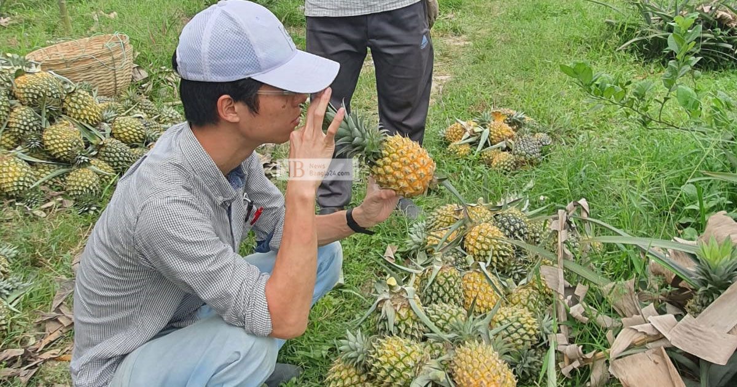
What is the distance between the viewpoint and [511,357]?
2547mm

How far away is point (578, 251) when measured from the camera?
9.61ft

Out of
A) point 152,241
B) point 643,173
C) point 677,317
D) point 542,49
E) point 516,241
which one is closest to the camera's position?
point 152,241

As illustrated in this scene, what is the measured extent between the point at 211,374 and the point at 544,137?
3.35 m

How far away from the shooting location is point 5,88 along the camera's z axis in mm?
4766

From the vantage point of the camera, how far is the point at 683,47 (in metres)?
2.82

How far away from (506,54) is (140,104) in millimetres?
3985

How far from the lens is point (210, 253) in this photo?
206cm

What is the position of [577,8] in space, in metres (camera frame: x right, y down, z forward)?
(2.76, -2.45, 7.67)

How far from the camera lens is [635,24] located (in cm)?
654

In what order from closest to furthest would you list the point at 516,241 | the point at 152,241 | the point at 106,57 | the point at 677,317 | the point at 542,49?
the point at 152,241
the point at 677,317
the point at 516,241
the point at 106,57
the point at 542,49

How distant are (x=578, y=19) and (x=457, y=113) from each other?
112 inches

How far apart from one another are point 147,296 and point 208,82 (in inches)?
33.9

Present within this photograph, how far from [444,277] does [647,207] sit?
1.50 meters

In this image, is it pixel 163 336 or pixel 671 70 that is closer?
pixel 163 336

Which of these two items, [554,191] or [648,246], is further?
[554,191]

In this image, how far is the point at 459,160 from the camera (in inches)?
187

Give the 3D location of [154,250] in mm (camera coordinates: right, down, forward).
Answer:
(-754, 200, 2047)

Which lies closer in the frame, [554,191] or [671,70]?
[671,70]

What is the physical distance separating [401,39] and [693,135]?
1.91 metres

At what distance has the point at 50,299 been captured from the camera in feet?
11.8

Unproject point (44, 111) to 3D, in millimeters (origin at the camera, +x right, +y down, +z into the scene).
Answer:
(-2669, -676, 4785)

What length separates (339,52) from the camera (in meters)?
3.89
